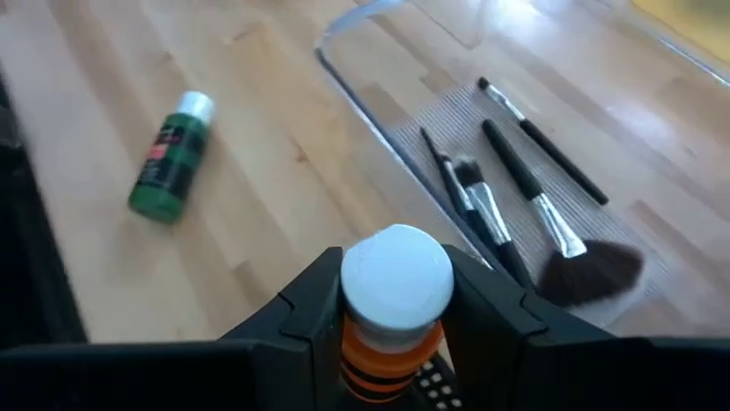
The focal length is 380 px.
the green paint bottle actual length (cm) ... 10.3
the white cap at (x=196, y=104) camera depth (cm) ... 28.7
